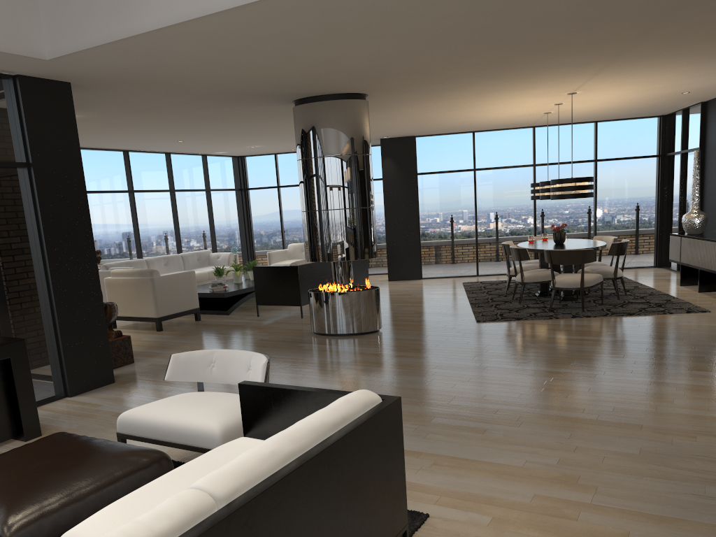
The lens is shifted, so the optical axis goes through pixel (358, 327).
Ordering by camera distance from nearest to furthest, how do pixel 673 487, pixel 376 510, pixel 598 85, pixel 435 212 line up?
pixel 376 510 → pixel 673 487 → pixel 598 85 → pixel 435 212

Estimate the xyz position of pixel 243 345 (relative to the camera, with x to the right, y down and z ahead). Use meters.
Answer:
(-1.33, 0.21, 7.21)

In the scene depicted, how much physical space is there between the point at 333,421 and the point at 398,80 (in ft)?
16.6

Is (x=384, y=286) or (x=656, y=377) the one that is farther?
(x=384, y=286)

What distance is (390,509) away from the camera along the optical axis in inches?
95.8

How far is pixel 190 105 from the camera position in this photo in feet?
22.8

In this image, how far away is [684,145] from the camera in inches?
408

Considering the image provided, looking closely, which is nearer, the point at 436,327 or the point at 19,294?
the point at 19,294

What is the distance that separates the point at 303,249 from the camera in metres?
12.3

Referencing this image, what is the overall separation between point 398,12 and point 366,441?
10.2 ft

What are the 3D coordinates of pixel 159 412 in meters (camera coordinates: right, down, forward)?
(-1.12, 0.48, 3.48)

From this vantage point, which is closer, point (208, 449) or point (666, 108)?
point (208, 449)

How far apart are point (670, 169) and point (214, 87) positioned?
338 inches

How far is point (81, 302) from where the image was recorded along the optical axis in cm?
559

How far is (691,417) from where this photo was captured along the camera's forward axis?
13.3 ft

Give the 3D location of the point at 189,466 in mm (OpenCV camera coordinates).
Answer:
(-687, 566, 2513)

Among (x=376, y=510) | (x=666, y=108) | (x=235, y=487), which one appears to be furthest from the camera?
(x=666, y=108)

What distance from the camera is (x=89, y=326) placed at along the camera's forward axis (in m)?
5.67

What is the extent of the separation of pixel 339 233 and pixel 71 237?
9.35 feet

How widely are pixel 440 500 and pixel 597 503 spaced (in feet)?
2.50

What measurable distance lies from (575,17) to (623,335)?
3.29 m

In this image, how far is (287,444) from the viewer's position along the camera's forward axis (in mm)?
1944

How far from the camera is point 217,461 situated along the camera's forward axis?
2.55 metres
